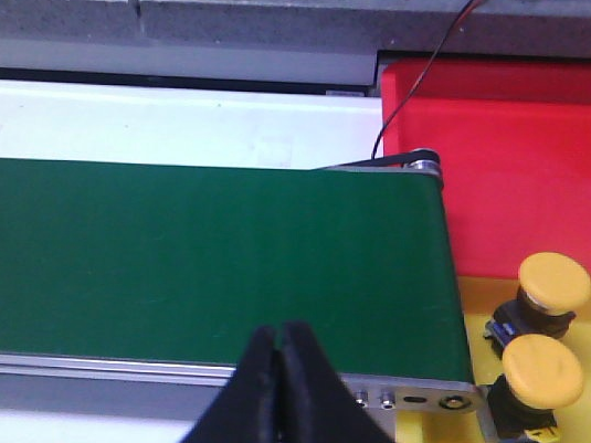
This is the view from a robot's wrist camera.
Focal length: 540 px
Input: The camera defines the axes x right, y forward, z up. What's the position of the yellow button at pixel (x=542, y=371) relative to it in centimetres?
Output: (12.7, 26.3, -7.4)
